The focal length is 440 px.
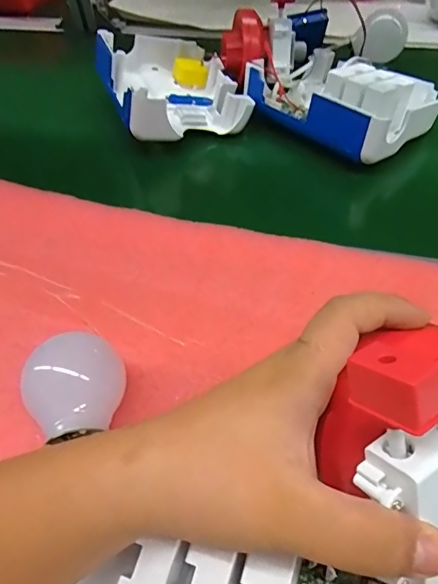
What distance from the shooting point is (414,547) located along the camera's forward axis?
0.131m

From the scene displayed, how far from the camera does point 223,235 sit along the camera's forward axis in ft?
1.234

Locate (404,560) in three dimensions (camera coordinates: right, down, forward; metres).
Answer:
(0.054, 0.078, 0.129)

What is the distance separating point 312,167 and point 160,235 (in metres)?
0.225

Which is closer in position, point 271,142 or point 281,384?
point 281,384

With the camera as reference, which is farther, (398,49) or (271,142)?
(398,49)

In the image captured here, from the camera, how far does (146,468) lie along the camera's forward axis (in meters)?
0.157

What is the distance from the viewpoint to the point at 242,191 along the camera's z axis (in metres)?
0.534

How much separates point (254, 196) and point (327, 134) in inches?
4.81

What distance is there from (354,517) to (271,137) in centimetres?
44.1

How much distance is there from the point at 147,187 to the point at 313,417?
0.396m

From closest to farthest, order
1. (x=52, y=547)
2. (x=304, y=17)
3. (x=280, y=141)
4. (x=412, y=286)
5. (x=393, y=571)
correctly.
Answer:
1. (x=393, y=571)
2. (x=52, y=547)
3. (x=412, y=286)
4. (x=280, y=141)
5. (x=304, y=17)

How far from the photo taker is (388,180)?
47.5 cm

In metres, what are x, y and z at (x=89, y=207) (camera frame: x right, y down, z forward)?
(-0.120, -0.077, 0.410)

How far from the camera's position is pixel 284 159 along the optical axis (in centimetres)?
51.2

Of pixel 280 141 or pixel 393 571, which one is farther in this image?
pixel 280 141

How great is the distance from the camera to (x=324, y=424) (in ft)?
0.575

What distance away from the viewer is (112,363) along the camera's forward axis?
0.276 meters

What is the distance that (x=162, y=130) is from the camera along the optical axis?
1.501 ft

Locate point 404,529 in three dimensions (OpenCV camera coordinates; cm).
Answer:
(5.5, 7.0, 13.2)

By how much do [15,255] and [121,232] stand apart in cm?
9.7

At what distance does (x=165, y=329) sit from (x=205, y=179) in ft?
0.826

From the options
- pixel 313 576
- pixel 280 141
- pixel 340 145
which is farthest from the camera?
pixel 280 141
